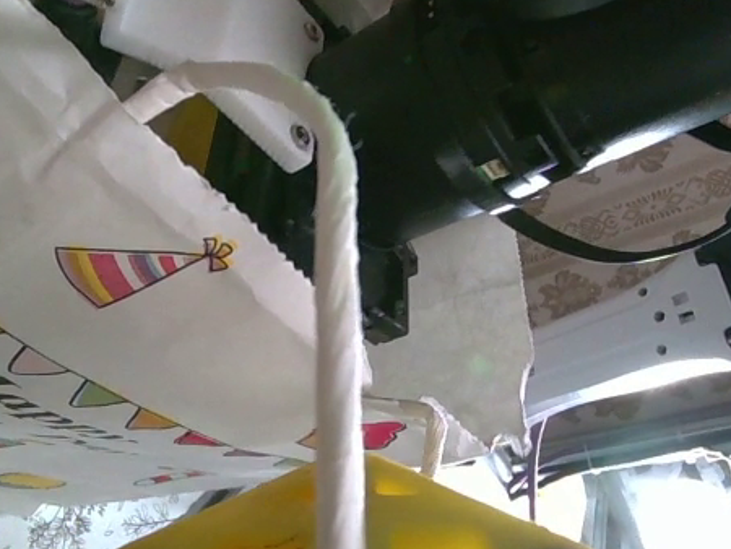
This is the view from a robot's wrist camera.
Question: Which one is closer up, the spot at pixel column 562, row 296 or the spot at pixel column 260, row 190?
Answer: the spot at pixel column 260, row 190

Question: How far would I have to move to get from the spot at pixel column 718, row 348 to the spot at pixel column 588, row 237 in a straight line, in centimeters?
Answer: 41.5 cm

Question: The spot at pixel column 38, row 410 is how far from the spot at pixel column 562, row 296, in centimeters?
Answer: 69.7 cm

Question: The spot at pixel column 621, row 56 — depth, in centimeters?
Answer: 12.1 cm

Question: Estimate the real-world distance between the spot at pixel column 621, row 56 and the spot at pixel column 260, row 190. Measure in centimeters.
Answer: 8.2 cm

